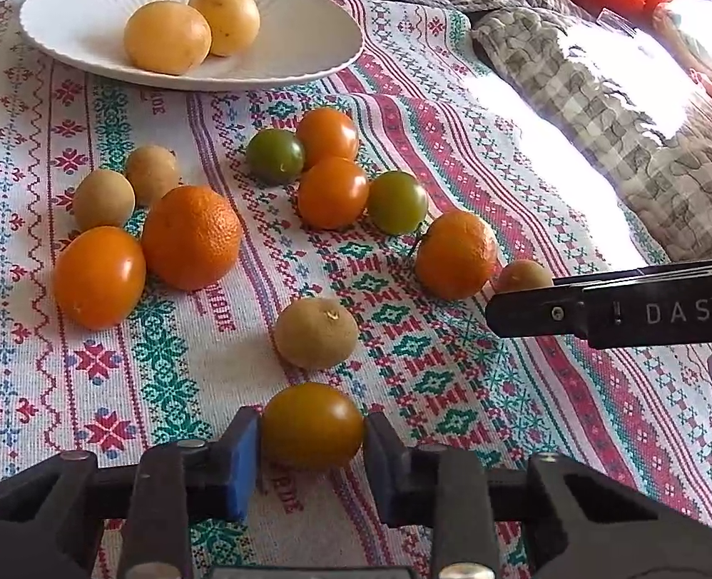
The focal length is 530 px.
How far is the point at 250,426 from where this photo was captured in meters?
0.129

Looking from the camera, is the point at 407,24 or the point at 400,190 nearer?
the point at 400,190

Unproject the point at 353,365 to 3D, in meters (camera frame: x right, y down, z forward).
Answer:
(-0.001, 0.028, 0.195)

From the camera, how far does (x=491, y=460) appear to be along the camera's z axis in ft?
0.587

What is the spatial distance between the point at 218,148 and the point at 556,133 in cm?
26.4

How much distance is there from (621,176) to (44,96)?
40.0 centimetres

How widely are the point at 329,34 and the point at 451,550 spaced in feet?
1.053

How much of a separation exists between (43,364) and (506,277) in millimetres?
185

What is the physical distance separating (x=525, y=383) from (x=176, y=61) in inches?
9.45

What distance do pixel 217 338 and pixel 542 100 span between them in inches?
14.70

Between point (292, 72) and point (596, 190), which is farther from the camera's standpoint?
point (596, 190)

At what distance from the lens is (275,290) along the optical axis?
20.6cm

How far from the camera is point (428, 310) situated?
0.221 metres

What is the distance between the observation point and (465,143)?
32.9 centimetres

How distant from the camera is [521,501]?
9.6 centimetres

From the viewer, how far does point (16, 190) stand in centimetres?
19.3

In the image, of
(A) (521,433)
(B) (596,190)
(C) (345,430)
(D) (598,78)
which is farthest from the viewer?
(D) (598,78)

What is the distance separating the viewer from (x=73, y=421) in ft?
0.470

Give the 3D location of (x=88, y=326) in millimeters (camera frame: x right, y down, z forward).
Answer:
(-89, 12, 162)

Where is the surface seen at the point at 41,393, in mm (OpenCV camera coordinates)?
(-98, 33, 144)

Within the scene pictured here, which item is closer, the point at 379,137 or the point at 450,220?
the point at 450,220

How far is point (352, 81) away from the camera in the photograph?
1.123 feet

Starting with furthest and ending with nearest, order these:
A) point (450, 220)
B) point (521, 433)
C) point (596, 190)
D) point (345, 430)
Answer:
point (596, 190) → point (450, 220) → point (521, 433) → point (345, 430)
